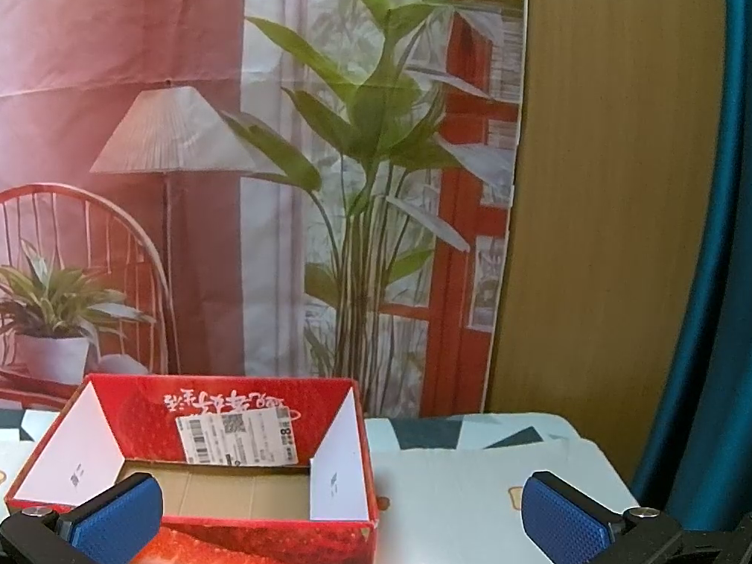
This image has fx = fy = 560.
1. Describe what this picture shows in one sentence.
An open, empty red cardboard box with a white label sits on a pale patterned surface between two blue-padded gripper fingers, in front of a backdrop printed with a lamp, a chair and plants.
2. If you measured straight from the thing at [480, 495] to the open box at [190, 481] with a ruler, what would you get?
13 inches
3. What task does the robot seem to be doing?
The gripper seems to be approaching an open red box, perhaps to pick it up or to put something in it.
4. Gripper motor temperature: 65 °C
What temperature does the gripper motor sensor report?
The gripper motor temperature is 65 °C.
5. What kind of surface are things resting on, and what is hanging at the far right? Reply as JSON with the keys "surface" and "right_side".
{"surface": "pale patterned cloth-like covering", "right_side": "teal curtain"}
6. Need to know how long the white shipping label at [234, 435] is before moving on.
5 inches
